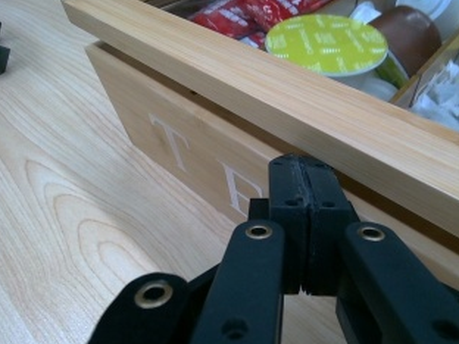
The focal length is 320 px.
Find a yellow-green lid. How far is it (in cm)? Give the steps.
Position in the image: (324, 44)
Endpoints: (275, 26), (382, 61)
Size in pixels = √((382 − 275)² + (61 − 26)²) = 113 px
Real size ≈ 5.2 cm
Depth = focal length × real size ÷ size in pixels = 320 × 5.2 ÷ 113 = 14.7 cm
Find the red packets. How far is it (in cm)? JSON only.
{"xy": [253, 12], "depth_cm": 17.3}
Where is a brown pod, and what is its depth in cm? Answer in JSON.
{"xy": [414, 36], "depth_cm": 16.0}
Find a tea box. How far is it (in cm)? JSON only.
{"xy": [180, 134], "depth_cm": 15.6}
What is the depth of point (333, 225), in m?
0.075
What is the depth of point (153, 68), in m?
0.141
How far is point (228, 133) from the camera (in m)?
0.125
